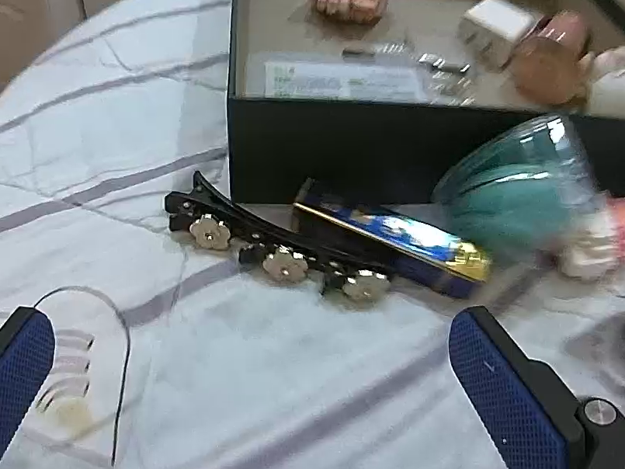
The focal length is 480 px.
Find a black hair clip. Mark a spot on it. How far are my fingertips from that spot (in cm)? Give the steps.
Where the fingertips would meet: at (245, 298), depth ≈ 13.1 cm
Black hair clip: at (200, 213), depth ≈ 18.7 cm
Forward = object depth − fingertip depth = 18.7 − 13.1 = 5.6 cm
Right of the fingertips ≈ -1.8 cm
Down from the fingertips ≈ -1.9 cm
Distance = √(forward² + right² + down²) = √(5.6² + (-1.8)² + (-1.9)²) = 6.2 cm
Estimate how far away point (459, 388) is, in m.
0.144
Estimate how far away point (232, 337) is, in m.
0.159
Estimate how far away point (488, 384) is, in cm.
8.5
